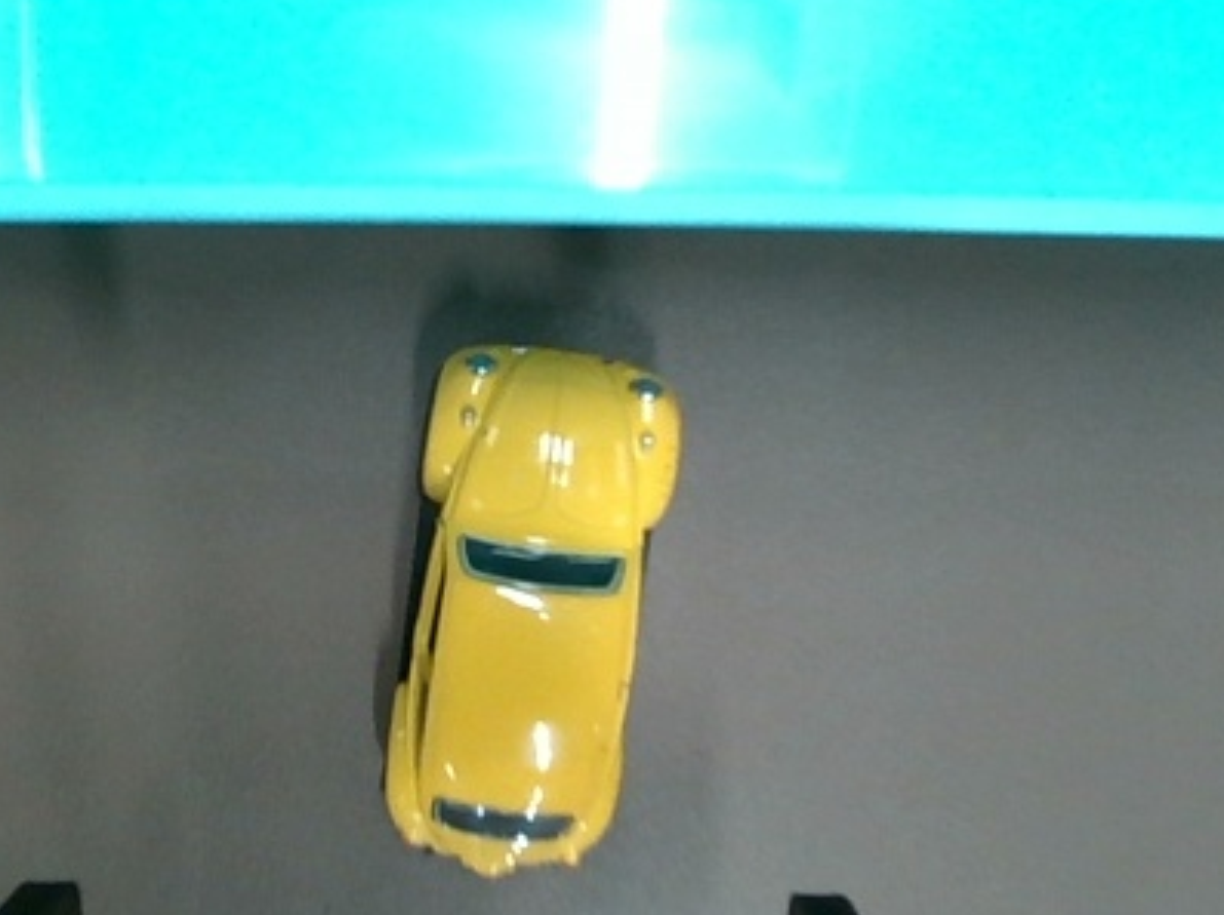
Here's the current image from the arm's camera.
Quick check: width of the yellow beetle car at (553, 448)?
4.0 cm

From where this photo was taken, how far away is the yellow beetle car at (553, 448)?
21.6 cm

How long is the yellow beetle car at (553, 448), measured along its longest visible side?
10.1 cm

